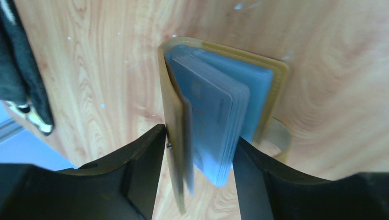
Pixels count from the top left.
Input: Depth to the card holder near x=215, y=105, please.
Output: approximately 4.4 inches
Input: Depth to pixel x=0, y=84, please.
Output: approximately 10.3 inches
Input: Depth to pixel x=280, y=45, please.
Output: approximately 4.4 inches
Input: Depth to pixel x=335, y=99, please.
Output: approximately 4.5 inches
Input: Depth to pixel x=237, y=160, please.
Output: approximately 4.8 inches
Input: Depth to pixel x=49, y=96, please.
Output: approximately 12.3 inches
